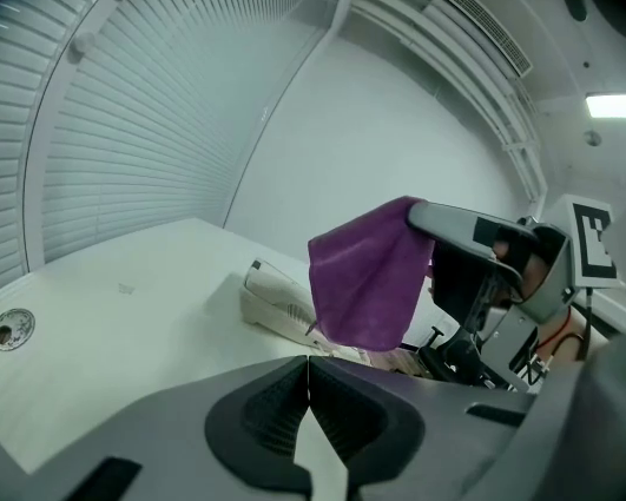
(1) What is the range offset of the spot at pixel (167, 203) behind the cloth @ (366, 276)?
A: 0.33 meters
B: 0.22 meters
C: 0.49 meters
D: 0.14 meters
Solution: A
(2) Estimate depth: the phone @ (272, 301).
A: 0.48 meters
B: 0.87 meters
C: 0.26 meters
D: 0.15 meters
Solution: C
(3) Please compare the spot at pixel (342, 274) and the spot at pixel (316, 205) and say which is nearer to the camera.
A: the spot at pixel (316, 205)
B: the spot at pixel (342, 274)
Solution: B
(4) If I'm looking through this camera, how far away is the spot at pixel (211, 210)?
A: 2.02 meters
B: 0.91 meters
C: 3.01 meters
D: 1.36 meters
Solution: B
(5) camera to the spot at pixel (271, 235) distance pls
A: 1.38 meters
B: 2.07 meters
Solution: A
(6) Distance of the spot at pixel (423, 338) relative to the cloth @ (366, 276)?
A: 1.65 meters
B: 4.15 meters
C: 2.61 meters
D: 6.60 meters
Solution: C
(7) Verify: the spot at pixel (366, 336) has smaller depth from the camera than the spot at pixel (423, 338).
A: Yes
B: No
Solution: A
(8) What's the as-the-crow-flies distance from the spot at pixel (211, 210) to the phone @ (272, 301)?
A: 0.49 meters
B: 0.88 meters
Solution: B
